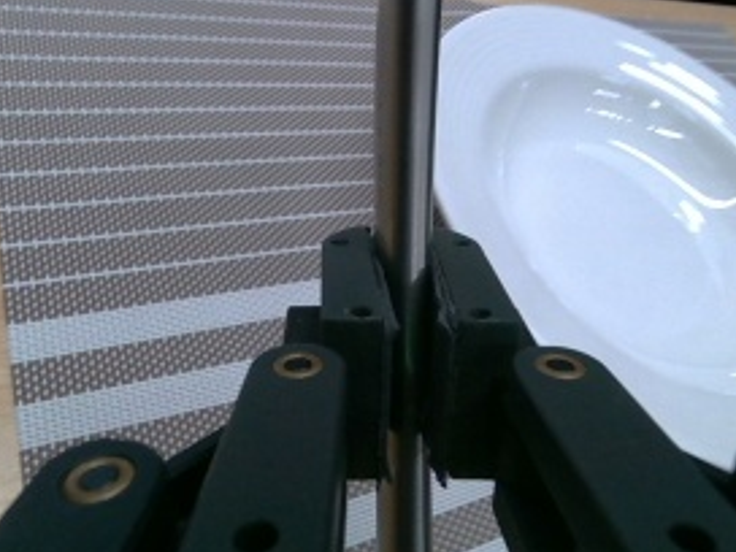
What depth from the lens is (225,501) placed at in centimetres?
5.4

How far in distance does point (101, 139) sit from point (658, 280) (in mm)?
213

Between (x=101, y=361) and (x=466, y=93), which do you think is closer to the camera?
(x=101, y=361)

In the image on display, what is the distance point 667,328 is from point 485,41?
0.131 metres

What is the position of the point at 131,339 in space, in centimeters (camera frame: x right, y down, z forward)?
(-6.5, 1.8, 15.9)

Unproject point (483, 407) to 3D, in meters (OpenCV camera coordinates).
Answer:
(0.016, 0.018, 0.081)

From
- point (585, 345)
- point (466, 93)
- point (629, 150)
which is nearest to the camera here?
point (585, 345)

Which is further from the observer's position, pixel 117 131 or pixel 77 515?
pixel 117 131

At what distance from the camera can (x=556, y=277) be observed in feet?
0.713

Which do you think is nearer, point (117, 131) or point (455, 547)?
point (455, 547)

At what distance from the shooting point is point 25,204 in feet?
0.555

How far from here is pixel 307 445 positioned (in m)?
0.061

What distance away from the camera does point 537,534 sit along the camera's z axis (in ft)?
0.231

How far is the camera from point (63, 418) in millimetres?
143

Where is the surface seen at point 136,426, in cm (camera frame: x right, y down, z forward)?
(-5.9, 3.9, 14.8)

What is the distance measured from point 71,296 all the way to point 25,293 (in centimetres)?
1.2

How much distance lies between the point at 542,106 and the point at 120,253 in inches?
7.12

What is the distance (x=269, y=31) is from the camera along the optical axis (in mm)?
246

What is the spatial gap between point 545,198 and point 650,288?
0.176 feet

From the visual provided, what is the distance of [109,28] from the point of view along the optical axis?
216mm

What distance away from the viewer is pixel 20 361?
14.6 cm

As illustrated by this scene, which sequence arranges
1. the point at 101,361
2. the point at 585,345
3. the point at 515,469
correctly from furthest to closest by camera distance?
the point at 585,345 > the point at 101,361 > the point at 515,469

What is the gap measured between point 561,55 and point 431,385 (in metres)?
0.212
